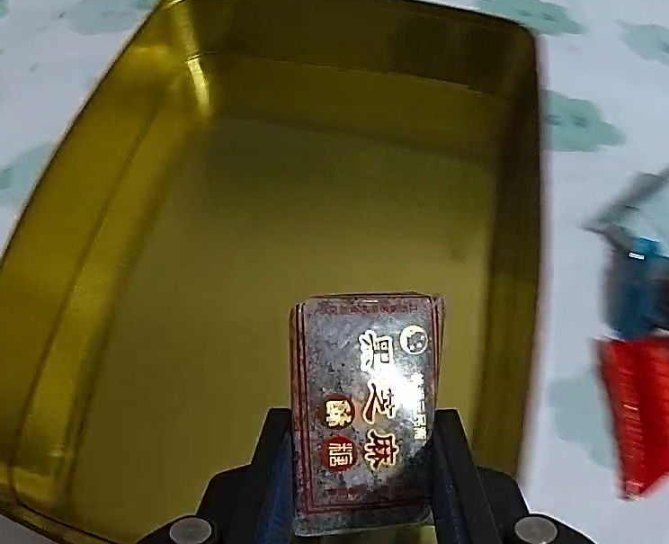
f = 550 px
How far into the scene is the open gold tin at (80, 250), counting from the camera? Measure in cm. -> It's about 21.1 cm away.
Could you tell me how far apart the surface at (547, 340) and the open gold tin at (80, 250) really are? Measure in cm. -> Around 19.0 cm, point to point.
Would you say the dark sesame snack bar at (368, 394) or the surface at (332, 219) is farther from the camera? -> My answer is the surface at (332, 219).
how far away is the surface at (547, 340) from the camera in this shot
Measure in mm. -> Approximately 203 mm.
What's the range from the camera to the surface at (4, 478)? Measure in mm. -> 169 mm, roughly.
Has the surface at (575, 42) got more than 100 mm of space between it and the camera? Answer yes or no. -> yes
